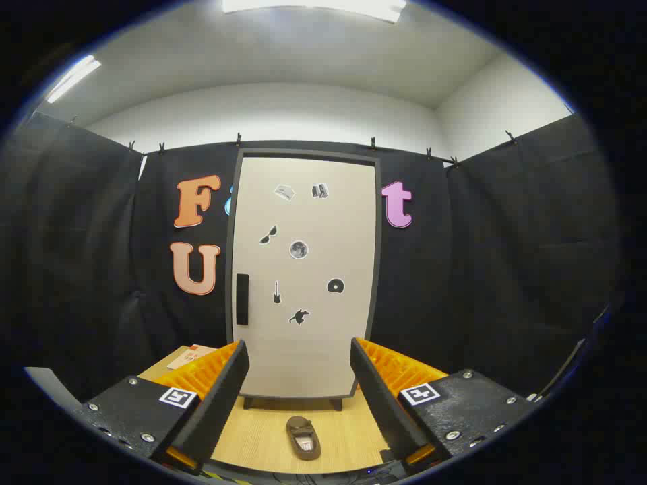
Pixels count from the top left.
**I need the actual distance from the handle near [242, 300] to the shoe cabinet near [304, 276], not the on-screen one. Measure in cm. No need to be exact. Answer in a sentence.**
The straight-line distance between the handle near [242, 300] and the shoe cabinet near [304, 276] is 16 centimetres.

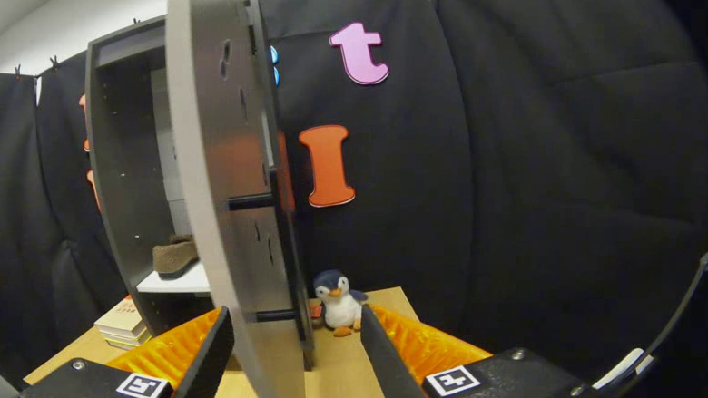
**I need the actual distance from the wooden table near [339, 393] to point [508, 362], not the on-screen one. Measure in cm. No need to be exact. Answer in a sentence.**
The straight-line distance between the wooden table near [339, 393] and point [508, 362] is 62 centimetres.

